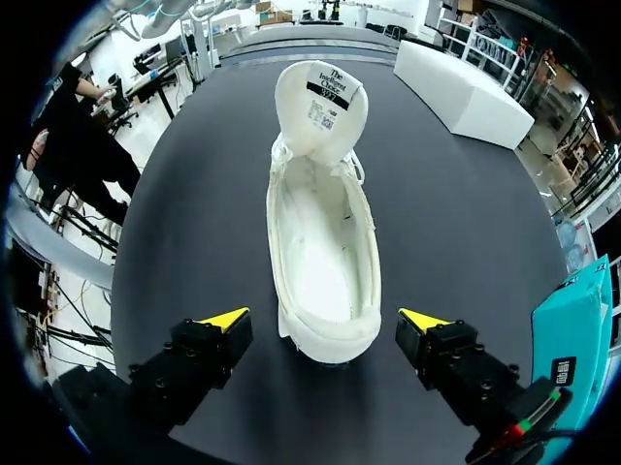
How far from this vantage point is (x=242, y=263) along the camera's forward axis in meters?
0.218

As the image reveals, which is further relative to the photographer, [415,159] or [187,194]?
[415,159]

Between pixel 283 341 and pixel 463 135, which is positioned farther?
pixel 463 135

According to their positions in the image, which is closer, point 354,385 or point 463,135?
point 354,385

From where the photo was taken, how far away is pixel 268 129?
12.51 inches

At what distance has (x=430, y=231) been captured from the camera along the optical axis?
246 millimetres

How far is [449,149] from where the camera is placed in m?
0.325

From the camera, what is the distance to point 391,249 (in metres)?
0.233

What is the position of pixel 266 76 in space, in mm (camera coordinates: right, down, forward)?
(-176, -489, 449)

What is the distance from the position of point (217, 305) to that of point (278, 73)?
0.636m

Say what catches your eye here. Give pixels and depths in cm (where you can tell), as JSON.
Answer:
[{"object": "white shoe", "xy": [320, 262]}, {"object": "tongue", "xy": [320, 108], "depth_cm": 13.3}]

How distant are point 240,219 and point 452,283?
28.1cm

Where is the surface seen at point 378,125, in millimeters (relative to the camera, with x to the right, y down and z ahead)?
(102, -215, 335)

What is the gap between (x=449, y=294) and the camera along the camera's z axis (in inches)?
8.34

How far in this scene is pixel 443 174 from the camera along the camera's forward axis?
0.958 ft

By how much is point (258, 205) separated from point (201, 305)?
143mm

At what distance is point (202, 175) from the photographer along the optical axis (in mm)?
270

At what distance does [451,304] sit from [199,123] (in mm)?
570
